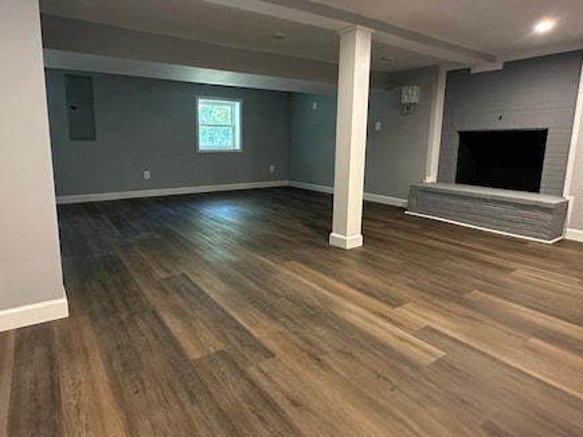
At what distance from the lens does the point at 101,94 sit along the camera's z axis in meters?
5.10

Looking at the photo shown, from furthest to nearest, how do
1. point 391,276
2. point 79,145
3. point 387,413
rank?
point 79,145 > point 391,276 > point 387,413

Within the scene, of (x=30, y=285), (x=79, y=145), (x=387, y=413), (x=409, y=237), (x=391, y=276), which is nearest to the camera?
(x=387, y=413)

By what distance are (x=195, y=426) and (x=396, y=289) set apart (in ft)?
5.63

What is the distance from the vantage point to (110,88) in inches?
203

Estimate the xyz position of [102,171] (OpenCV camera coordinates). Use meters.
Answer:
(-3.21, -0.80, 5.34)

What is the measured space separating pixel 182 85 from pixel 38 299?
16.4 feet

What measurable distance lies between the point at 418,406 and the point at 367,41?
9.64 feet

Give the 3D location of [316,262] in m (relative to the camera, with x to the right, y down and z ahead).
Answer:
(0.19, 0.38, 3.03)

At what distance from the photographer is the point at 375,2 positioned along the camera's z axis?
8.89 feet

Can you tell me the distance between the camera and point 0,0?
1.50 meters

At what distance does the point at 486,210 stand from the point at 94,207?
5.35 metres

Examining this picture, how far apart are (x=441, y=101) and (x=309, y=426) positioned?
16.7 ft

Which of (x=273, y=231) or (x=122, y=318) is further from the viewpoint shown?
(x=273, y=231)

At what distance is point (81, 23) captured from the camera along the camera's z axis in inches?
119

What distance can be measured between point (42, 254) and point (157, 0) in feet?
6.96

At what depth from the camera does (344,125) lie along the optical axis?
129 inches

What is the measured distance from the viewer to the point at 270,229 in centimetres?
408

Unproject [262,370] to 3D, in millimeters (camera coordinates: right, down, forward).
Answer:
(-148, 700, 1608)

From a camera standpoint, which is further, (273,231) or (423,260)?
(273,231)

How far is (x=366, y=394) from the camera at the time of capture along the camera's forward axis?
151cm

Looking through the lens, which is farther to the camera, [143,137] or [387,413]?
[143,137]

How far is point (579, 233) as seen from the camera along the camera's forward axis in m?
4.10
